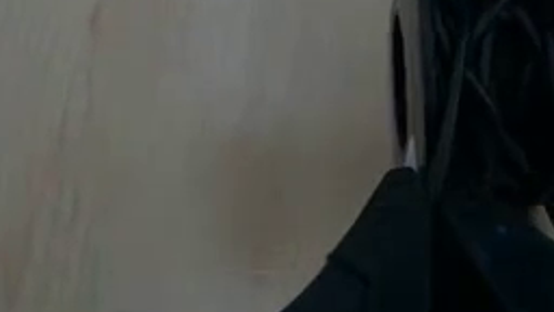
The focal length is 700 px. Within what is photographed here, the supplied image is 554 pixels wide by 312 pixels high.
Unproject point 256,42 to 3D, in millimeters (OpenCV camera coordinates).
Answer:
(-5, -30, 183)

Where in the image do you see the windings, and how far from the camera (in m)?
(468, 150), 0.111 m

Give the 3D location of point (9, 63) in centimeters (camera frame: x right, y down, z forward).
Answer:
(-6.8, -2.4, 18.8)

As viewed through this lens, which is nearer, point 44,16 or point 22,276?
point 22,276

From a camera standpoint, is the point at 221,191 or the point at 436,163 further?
the point at 221,191

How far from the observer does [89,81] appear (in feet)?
0.60

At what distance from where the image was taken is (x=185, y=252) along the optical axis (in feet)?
0.51

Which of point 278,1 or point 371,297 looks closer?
point 371,297

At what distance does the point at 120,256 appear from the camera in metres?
0.16

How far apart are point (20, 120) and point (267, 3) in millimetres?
68

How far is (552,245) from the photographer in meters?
0.08

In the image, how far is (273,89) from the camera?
175mm

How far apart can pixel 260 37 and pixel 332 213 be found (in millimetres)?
54

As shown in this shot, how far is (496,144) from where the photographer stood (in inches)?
4.34

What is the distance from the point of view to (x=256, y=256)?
0.15 meters

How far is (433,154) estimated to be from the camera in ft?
0.34

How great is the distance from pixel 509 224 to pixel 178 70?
11.5 centimetres

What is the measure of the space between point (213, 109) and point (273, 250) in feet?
0.13
